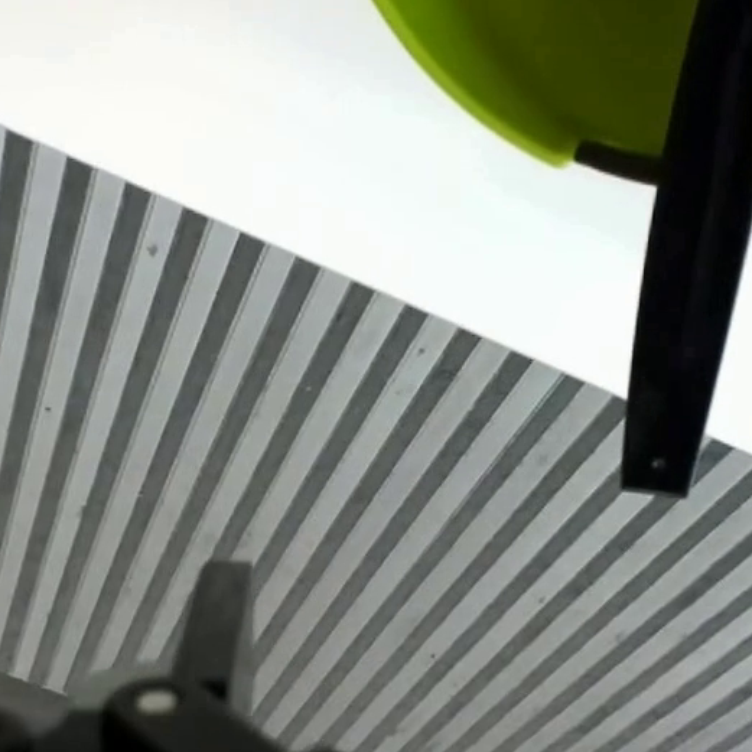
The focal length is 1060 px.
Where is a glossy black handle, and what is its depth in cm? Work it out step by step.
Pixel: (720, 123)
Edges: (653, 222), (748, 239)
Apparent span = sqrt((748 - 653)^2 + (239 - 222)^2) = 97 px
True span: about 2.0 cm
Distance from the camera = focal length * true span / apparent span = 1060 * 2.0 / 97 = 21.9 cm
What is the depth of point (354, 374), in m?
0.42
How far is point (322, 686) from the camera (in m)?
0.60
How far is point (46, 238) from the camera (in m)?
0.40
